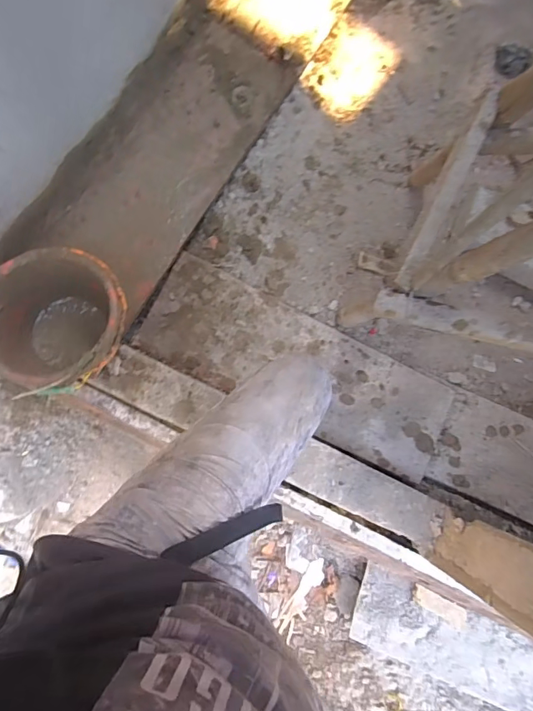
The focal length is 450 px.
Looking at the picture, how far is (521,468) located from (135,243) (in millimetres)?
1310

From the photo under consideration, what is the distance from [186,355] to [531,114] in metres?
1.427

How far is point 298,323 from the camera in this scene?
51.92 inches

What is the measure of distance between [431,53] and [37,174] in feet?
4.492

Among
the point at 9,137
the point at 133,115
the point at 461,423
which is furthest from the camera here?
the point at 461,423

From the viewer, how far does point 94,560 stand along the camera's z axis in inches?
16.69

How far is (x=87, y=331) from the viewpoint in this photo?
1124 millimetres

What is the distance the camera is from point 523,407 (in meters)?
1.398

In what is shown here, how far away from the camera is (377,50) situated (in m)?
1.478

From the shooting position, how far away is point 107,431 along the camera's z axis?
1327 millimetres

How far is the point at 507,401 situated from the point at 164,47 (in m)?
1.478

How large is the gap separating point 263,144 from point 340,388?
78.3 centimetres

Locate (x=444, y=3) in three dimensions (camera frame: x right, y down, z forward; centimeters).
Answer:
(62.1, -123.1, 155.2)

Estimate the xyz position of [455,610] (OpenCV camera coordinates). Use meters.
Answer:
(0.538, 0.724, 1.284)

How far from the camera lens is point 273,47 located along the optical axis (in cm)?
139.5

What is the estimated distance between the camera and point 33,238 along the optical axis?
116.7cm

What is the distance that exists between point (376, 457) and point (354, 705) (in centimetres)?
77.2

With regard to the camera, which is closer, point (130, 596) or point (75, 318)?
point (130, 596)

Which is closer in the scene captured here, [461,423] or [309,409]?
[309,409]

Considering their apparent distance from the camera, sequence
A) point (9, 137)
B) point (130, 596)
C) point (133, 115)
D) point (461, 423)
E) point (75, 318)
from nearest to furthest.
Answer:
point (130, 596)
point (9, 137)
point (75, 318)
point (133, 115)
point (461, 423)

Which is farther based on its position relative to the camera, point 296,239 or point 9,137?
point 296,239

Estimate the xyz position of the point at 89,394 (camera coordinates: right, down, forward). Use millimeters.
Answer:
(-468, 102, 1179)

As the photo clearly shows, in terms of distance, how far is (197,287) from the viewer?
4.194ft
